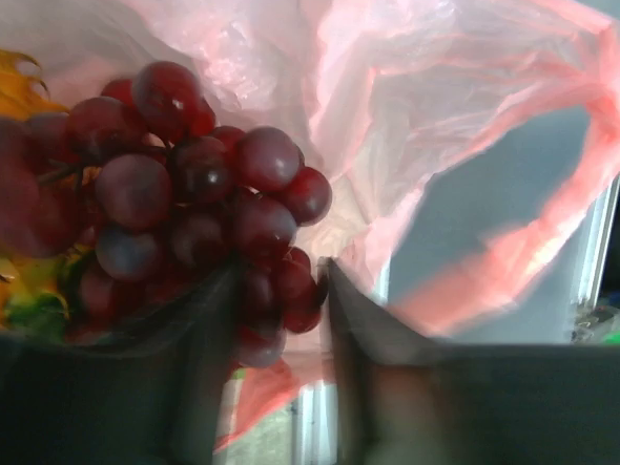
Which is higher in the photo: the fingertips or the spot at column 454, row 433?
The fingertips.
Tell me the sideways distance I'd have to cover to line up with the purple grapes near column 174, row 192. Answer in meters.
0.037 m left.
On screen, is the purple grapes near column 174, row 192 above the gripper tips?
Yes.
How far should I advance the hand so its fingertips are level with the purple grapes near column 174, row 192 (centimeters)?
1.4 cm.
